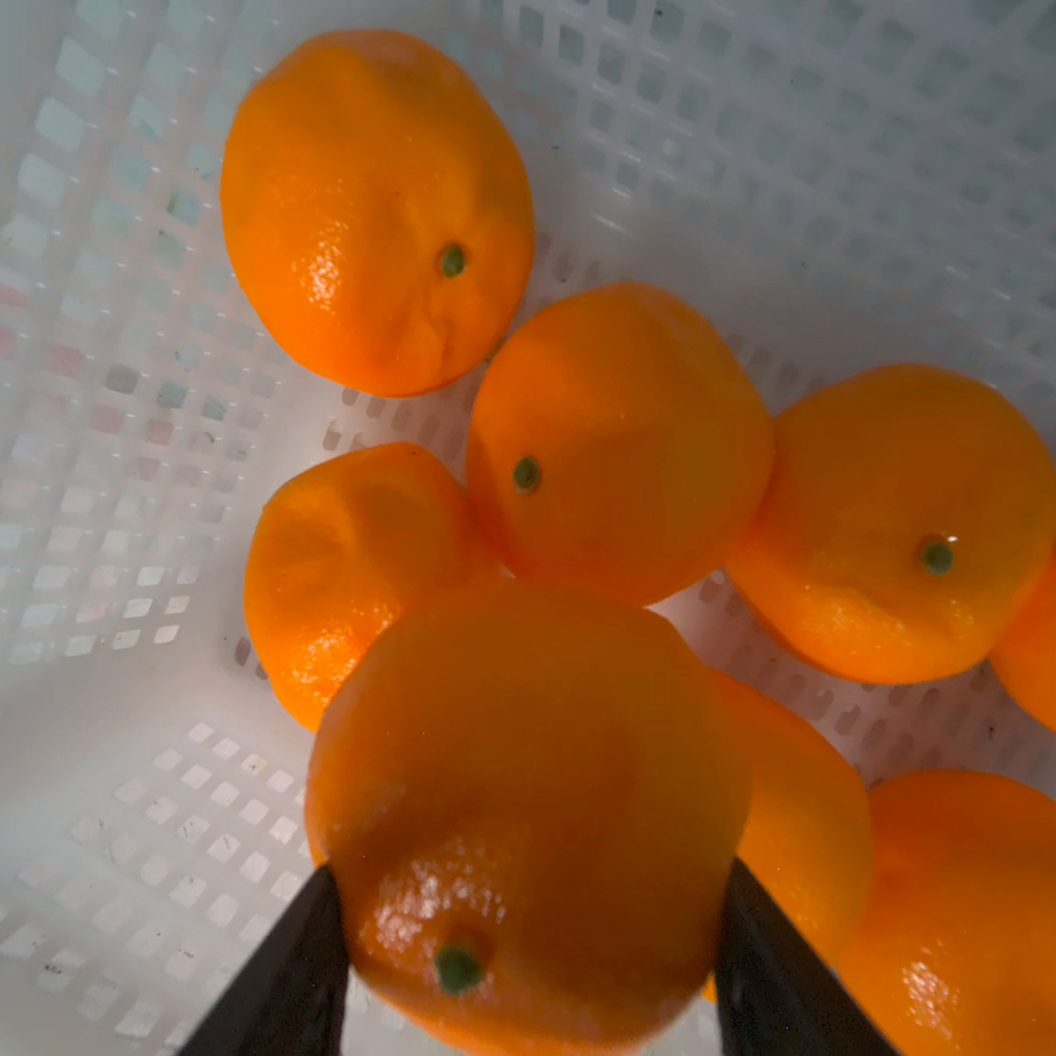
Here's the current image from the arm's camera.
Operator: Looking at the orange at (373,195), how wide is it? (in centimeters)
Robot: 6.9 centimeters
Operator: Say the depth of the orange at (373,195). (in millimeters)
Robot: 122 millimeters
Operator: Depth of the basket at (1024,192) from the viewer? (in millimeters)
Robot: 130 millimeters
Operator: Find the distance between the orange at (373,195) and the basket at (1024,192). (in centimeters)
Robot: 14.1 centimeters
